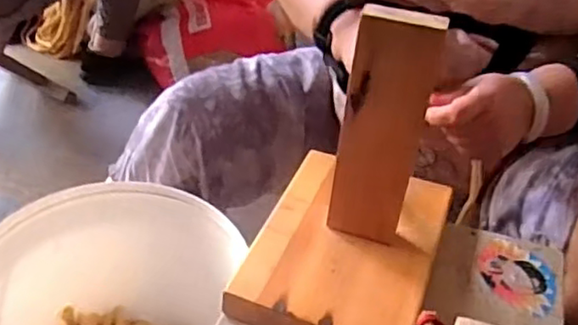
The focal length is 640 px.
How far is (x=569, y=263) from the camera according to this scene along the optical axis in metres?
0.677

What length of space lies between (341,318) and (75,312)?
49.6cm

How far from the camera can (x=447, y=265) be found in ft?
1.846

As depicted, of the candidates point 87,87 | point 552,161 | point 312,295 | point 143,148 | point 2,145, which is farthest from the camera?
point 87,87

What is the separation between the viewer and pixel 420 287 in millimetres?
502

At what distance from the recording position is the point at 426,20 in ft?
1.430

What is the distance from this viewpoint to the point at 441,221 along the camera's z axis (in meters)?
0.576

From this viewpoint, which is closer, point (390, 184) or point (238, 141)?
point (390, 184)

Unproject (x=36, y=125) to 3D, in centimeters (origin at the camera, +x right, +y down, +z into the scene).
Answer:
(-58.9, -8.8, 146.9)

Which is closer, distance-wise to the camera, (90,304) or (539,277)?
(539,277)

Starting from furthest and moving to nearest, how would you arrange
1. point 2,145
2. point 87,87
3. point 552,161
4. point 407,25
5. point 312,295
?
point 87,87 → point 2,145 → point 552,161 → point 312,295 → point 407,25

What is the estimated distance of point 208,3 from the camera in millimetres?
1504

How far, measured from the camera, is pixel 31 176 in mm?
1417

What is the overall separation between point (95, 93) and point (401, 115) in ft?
4.151

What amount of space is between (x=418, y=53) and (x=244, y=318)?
9.05 inches

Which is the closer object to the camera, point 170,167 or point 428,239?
point 428,239

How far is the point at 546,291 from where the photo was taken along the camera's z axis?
1.790ft

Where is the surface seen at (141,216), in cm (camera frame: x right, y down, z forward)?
(-18.7, 6.9, 80.1)

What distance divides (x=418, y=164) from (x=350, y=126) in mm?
368

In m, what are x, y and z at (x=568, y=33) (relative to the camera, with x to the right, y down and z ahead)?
(0.306, -0.141, 0.730)

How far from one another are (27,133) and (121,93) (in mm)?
270

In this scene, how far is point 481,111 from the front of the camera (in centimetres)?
62.2

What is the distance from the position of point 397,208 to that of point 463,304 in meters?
0.094
